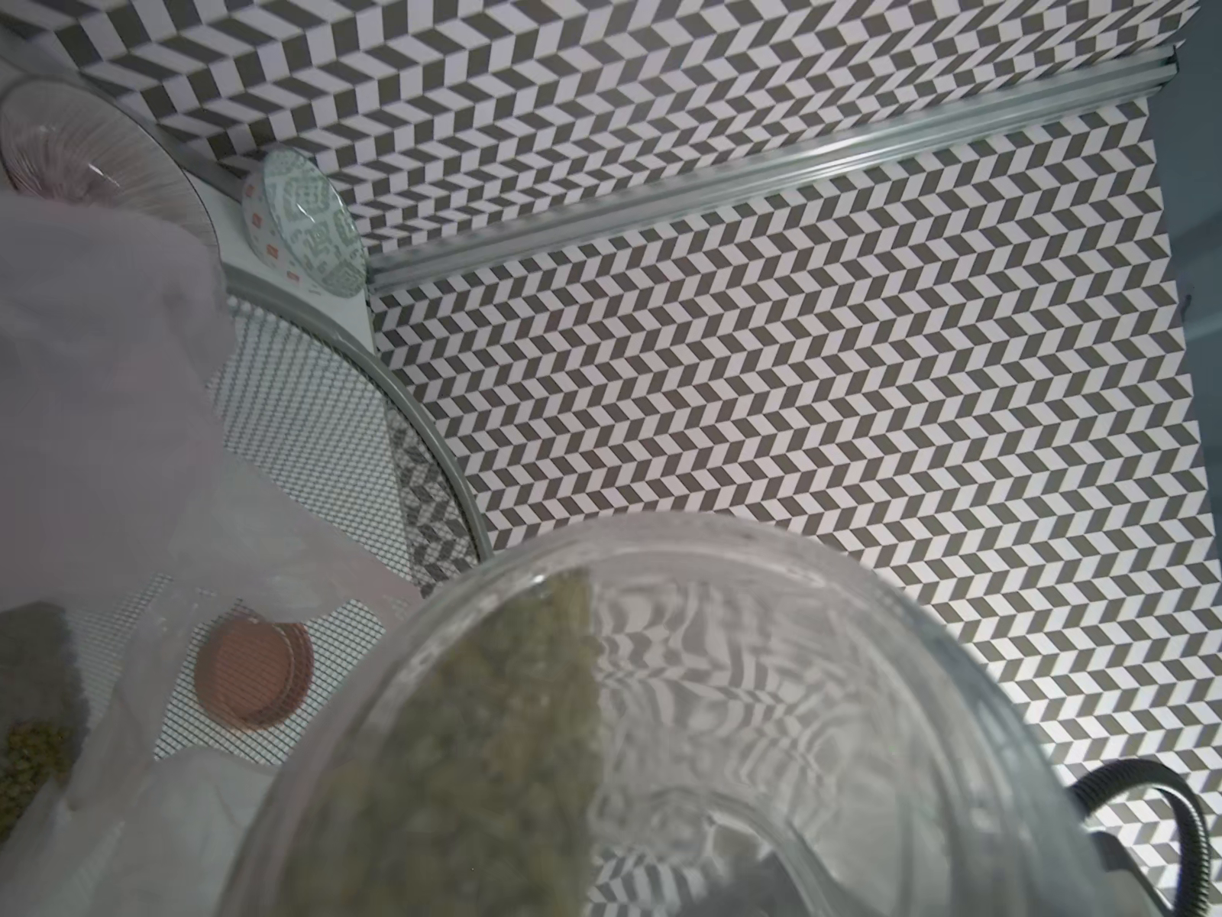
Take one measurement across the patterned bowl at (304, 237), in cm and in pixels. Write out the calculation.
Physical size ≈ 9.6 cm
Edge pixels: (257, 253), (343, 205)
Size in the image = √((343 - 257)² + (253 - 205)²) = 98 px
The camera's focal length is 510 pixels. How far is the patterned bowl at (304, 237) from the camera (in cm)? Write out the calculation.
Depth = focal length × physical size / size in the image = 510 × 9.6 / 98 = 50.0 cm
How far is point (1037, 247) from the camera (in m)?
0.573
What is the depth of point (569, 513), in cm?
66.2
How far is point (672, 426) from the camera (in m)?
0.641
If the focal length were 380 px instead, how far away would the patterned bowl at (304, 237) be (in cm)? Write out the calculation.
Depth = focal length × physical size / size in the image = 380 × 9.6 / 98 = 37.2 cm
